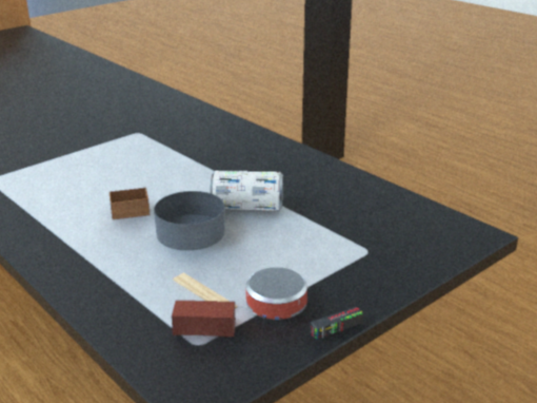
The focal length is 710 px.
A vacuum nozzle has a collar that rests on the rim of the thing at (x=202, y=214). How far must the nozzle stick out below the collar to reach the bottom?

Around 4.5 centimetres

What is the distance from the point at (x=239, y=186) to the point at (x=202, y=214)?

Around 8.2 centimetres

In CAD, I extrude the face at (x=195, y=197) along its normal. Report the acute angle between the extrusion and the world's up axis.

Around 89°

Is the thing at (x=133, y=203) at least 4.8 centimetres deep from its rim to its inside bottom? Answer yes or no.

No

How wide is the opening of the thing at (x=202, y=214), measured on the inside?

Around 11.3 centimetres

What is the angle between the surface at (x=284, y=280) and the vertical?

Around 90°

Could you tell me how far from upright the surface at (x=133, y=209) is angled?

Around 0°

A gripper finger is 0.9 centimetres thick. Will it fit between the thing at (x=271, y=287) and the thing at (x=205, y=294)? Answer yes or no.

Yes

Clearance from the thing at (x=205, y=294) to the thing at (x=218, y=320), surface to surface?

Around 1.3 centimetres

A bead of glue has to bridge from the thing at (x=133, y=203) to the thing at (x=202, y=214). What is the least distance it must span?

Around 3.7 centimetres

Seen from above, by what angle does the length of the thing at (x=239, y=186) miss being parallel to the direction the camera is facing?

Around 87°

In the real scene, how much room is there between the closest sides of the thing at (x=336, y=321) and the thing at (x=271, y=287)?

Around 3.5 centimetres

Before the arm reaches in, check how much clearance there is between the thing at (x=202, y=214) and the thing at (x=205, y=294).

Around 6.7 centimetres

